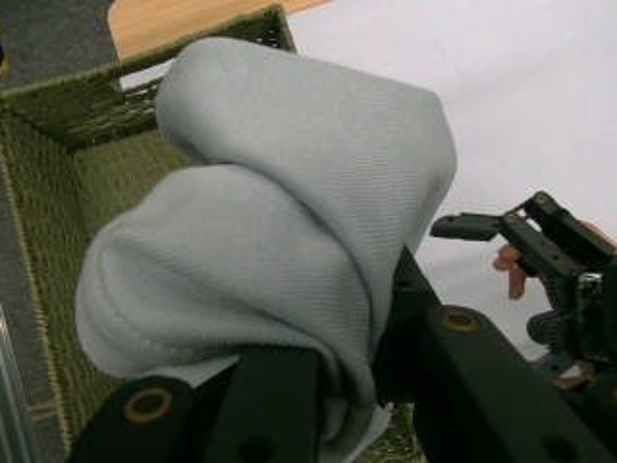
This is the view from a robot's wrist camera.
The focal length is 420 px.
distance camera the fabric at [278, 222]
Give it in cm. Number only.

7.2

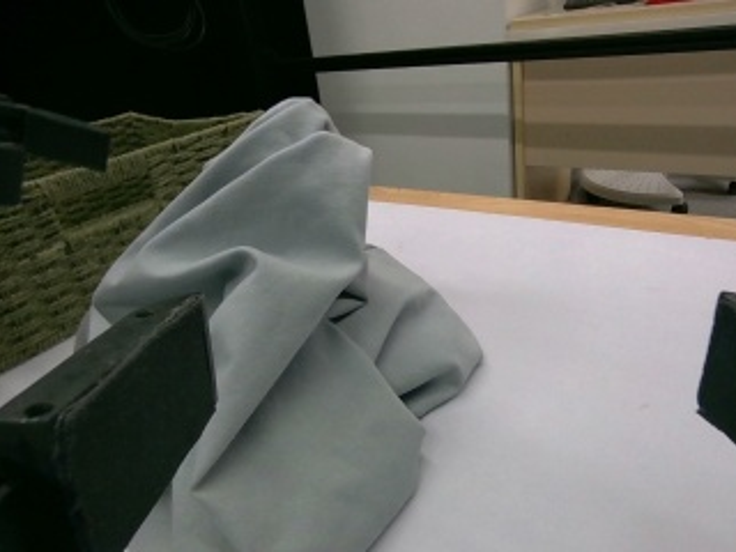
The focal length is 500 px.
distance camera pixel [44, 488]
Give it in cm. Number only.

6.1

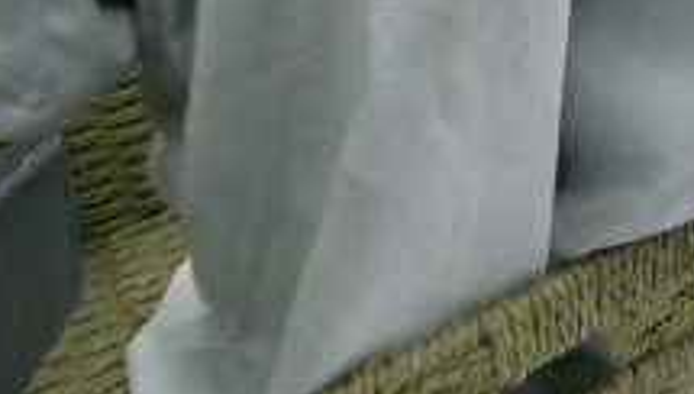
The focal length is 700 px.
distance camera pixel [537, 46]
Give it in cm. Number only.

13.0

